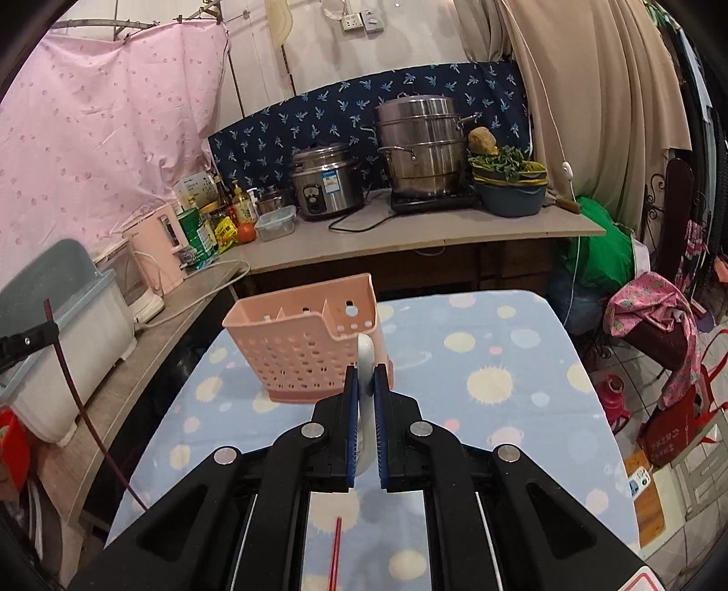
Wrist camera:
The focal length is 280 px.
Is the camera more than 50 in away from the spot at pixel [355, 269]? Nope
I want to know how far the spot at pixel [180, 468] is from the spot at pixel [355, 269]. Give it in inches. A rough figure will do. 26 in
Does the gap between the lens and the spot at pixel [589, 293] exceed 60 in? Nope
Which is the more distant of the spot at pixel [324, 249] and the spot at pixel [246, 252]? The spot at pixel [246, 252]
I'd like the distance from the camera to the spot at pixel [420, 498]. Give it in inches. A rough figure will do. 9 in
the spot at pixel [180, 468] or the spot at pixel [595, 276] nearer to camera The spot at pixel [180, 468]
